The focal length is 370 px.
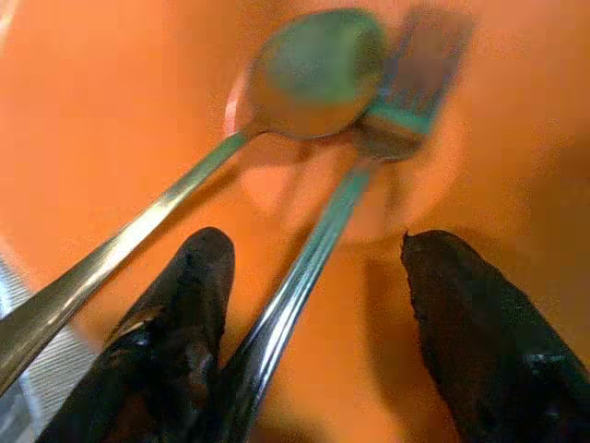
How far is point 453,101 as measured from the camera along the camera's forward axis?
12.5 centimetres

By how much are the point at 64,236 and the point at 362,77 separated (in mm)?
103

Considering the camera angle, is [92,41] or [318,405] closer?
[318,405]

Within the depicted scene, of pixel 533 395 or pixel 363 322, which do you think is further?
pixel 363 322

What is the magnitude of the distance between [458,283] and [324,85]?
0.261 ft

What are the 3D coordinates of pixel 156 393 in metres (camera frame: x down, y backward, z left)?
(0.029, -0.062, 0.023)

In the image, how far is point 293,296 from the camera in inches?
3.66

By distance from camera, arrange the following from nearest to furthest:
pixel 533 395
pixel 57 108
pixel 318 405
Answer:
1. pixel 533 395
2. pixel 318 405
3. pixel 57 108

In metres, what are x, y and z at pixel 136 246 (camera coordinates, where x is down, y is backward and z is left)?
(0.008, -0.105, 0.045)

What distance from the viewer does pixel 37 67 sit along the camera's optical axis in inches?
4.09

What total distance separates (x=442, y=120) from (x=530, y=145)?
0.028 m

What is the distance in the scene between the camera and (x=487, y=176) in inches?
4.53

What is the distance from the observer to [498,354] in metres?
0.063

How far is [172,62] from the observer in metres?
0.129

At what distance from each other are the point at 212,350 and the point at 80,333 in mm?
38

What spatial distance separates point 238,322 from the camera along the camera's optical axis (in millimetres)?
94

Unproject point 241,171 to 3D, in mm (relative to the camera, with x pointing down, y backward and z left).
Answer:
(-17, -136, 20)

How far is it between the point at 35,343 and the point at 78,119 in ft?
0.212

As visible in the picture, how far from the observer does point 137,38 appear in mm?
122

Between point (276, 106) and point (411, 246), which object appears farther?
point (276, 106)

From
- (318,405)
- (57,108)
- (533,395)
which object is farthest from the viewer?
(57,108)

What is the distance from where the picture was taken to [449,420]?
7.9cm
